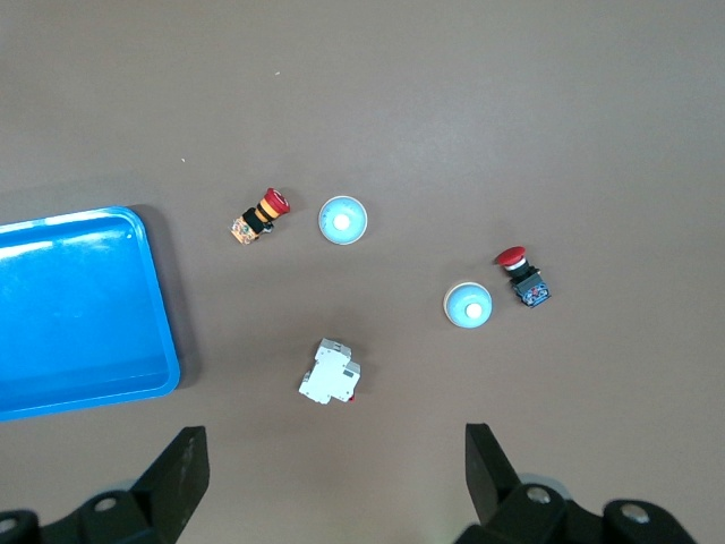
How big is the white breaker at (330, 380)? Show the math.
Physical size ≈ 8.2 cm
Edges: (320, 402), (347, 348)
Size in the image = sqrt((347 - 320)^2 + (402 - 348)^2) = 60 px
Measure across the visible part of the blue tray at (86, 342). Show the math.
Physical size ≈ 26.4 cm
Edges: (60, 215), (91, 406)
Size in the image = sqrt((91 - 60)^2 + (406 - 215)^2) = 193 px
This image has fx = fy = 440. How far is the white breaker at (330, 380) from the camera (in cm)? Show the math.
Distance from the camera = focal length * physical size / size in the image = 440 * 8.2 / 60 = 60.1 cm
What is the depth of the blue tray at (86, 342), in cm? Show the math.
Distance from the camera = focal length * physical size / size in the image = 440 * 26.4 / 193 = 60.2 cm
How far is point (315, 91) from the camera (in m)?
0.559
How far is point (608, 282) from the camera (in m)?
0.600
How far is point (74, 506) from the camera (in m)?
0.667
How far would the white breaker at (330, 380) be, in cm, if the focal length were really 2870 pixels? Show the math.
Distance from the camera = focal length * physical size / size in the image = 2870 * 8.2 / 60 = 392.2 cm
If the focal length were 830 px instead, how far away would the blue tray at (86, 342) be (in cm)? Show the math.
Distance from the camera = focal length * physical size / size in the image = 830 * 26.4 / 193 = 113.5 cm
